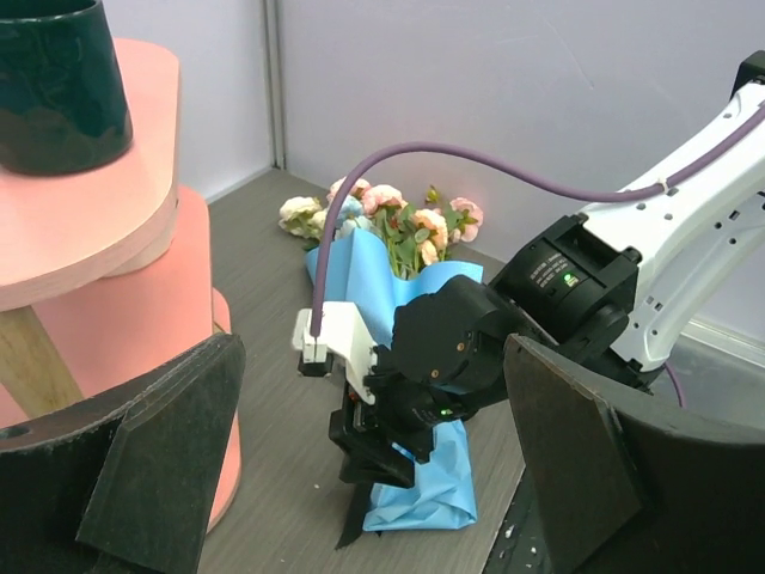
Along the approach direction, how far must the gripper still advance to reach the blue paper at [439, 502]?
[A] 104 millimetres [B] 53 millimetres [C] 27 millimetres
[B] 53 millimetres
Robot, is the vase at [65, 114] under 500 millimetres from your finger tips?
[A] Yes [B] No
[A] Yes
The gripper needs to line up with the blue paper at [439, 502]; what side-to-side move does that take?
[A] 60 millimetres to the right [B] 60 millimetres to the left
[A] 60 millimetres to the right
